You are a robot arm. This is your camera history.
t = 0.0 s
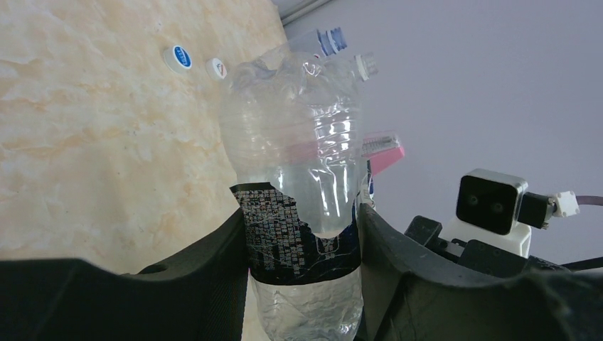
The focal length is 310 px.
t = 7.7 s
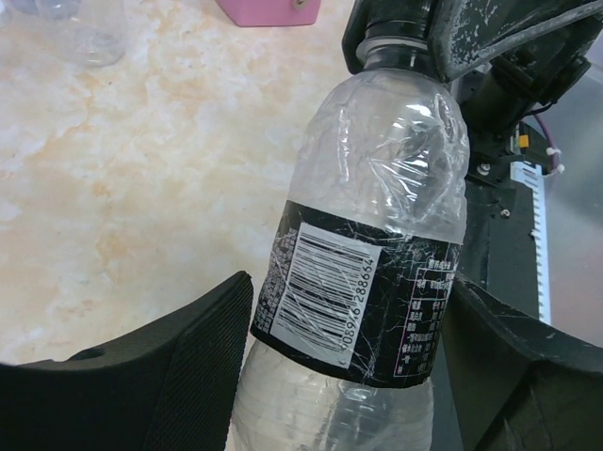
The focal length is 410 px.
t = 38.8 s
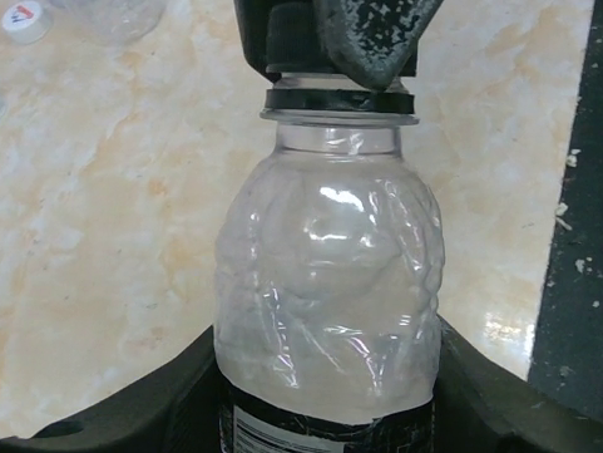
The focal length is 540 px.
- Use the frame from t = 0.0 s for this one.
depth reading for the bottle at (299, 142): 0.114m.
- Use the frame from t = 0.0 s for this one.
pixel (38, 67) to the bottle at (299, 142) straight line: 0.226m.
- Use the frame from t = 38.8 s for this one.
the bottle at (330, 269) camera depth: 0.099m.
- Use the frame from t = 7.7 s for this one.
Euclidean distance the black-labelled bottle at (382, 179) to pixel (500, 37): 0.061m.
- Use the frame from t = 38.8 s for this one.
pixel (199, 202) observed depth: 0.297m.
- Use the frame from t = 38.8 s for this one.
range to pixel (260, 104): 0.323m.
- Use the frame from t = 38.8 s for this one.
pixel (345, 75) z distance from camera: 0.096m.
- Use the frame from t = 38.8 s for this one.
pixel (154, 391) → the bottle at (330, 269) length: 0.037m.
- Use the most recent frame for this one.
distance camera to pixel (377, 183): 0.102m.
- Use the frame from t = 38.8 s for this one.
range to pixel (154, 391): 0.091m.
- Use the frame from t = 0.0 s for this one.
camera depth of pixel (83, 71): 0.250m.
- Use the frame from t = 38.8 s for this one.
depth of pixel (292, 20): 0.101m.
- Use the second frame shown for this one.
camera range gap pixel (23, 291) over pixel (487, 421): 0.165m.
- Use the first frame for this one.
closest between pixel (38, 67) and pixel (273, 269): Pixel (273, 269).
